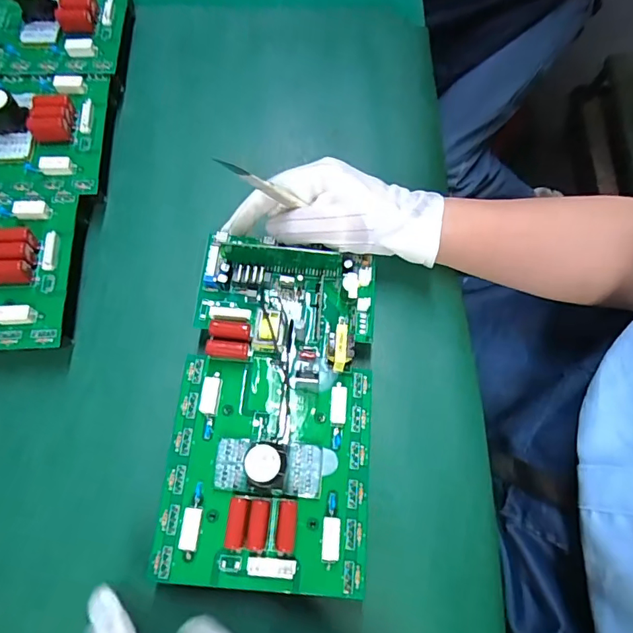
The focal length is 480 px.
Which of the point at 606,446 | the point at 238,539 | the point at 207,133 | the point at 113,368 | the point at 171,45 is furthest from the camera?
the point at 171,45

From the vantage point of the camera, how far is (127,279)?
0.368 metres

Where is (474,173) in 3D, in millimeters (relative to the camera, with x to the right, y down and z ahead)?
(294, -267, 895)

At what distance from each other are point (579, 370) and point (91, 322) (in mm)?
410

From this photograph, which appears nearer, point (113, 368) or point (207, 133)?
point (113, 368)

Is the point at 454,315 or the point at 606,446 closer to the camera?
the point at 606,446

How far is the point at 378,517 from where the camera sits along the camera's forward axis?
0.316m

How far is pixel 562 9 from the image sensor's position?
29.51 inches

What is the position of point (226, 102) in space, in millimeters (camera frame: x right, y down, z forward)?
(-79, -190, 425)

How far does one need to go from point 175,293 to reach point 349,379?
150 mm

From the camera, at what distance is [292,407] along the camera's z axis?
0.313 meters

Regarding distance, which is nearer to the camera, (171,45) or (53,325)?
(53,325)

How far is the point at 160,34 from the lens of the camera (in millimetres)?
466

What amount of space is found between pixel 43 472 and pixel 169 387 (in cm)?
9.6

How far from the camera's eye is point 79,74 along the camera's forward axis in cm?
39.6

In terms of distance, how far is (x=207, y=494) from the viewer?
293 millimetres

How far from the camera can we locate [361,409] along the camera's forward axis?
1.035 feet

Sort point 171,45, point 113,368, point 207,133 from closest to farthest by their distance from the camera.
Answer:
point 113,368
point 207,133
point 171,45

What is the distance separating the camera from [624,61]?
3.791 feet

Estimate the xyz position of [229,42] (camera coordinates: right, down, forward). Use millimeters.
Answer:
(-83, -261, 457)

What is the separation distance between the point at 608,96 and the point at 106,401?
4.664 feet

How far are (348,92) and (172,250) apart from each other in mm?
227

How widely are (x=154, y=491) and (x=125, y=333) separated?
0.116 metres
